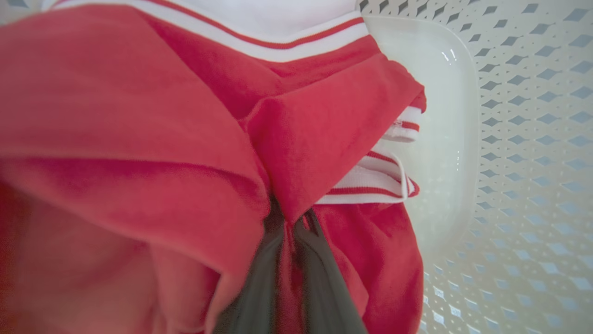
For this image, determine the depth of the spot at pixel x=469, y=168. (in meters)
0.162

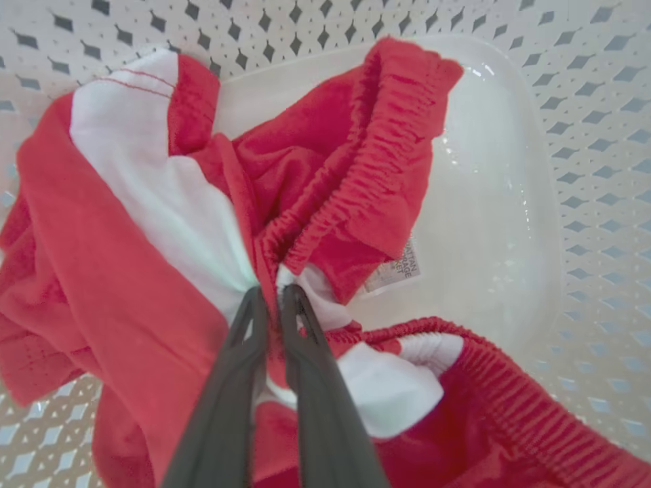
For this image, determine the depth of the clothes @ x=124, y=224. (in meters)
0.107

